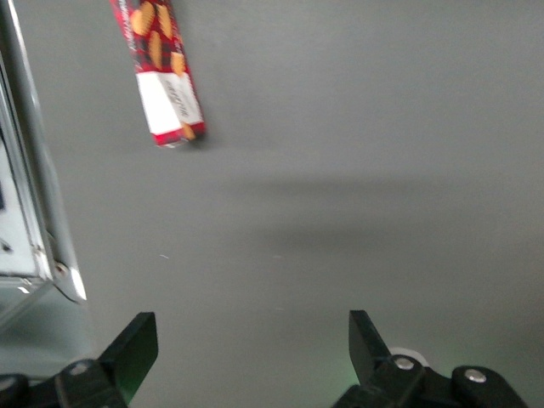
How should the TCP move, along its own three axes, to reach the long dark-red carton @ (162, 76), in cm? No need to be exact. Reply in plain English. Using the gripper's own axes, the move from the fingertips to the long dark-red carton @ (162, 76) is 13 centimetres left, 18 centimetres up and 30 centimetres forward.
